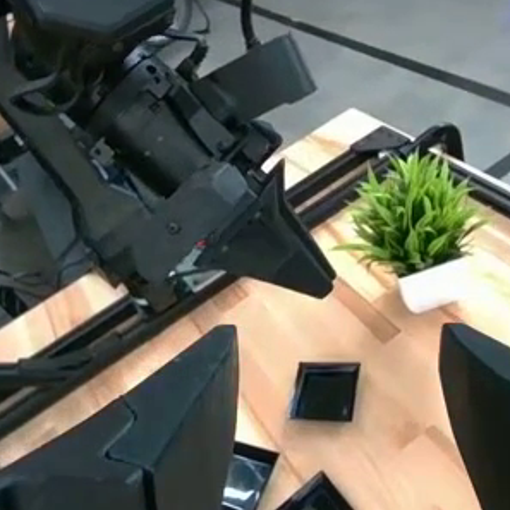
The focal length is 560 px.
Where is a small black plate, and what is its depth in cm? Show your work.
Location: (327, 382)
Edges: (293, 389), (355, 392)
Size in the image = √((355 − 293)² + (392 − 389)²) = 62 px
True size ≈ 6.0 cm
Distance = focal length × true size / size in the image = 560 × 6.0 / 62 = 54.2 cm
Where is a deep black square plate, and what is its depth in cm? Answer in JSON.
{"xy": [255, 459], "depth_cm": 50.1}
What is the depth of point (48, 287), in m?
1.923
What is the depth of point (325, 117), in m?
2.543
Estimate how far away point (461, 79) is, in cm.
243.1
